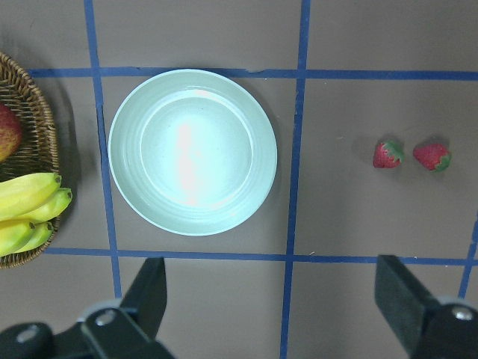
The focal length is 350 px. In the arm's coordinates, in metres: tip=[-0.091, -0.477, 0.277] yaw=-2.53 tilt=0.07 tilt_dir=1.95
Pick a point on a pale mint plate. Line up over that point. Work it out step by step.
Pale mint plate: at (193, 147)
Where the gripper would land: (263, 150)
Gap right in the image ≈ -0.085 m
Gap up in the image ≈ 0.003 m
Image right, in the arm's axes = (cos(yaw), sin(yaw)) = (cos(-2.53), sin(-2.53)) = (-0.819, -0.574)
Image up, in the arm's axes = (-sin(yaw), cos(yaw)) = (0.574, -0.819)
Move = gap right * image right + gap up * image up = -0.085 * (-0.819, -0.574) + 0.003 * (0.574, -0.819) = (0.071, 0.046) m
Target = tip + move = (-0.091, -0.477) + (0.071, 0.046) = (-0.020, -0.431) m
Length of the move = sqrt(0.071^2 + 0.046^2) = 0.085 m
Lined up before moving (within 0.02 m)? 0.085 >= 0.02, so no
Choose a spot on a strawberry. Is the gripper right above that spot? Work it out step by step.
Strawberry: at (434, 156)
Where the gripper would land: (263, 150)
Gap right in the image ≈ 0.192 m
Gap up in the image ≈ -0.007 m
Image right, in the arm's axes = (cos(yaw), sin(yaw)) = (cos(-2.53), sin(-2.53)) = (-0.819, -0.574)
Image up, in the arm's axes = (-sin(yaw), cos(yaw)) = (0.574, -0.819)
Move = gap right * image right + gap up * image up = 0.192 * (-0.819, -0.574) + (-0.007) * (0.574, -0.819) = (-0.161, -0.104) m
Target = tip + move = (-0.091, -0.477) + (-0.161, -0.104) = (-0.252, -0.581) m
Length of the move = sqrt((-0.161)^2 + (-0.104)^2) = 0.192 m
Lined up (within 0.02 m)? 0.192 >= 0.02, so no
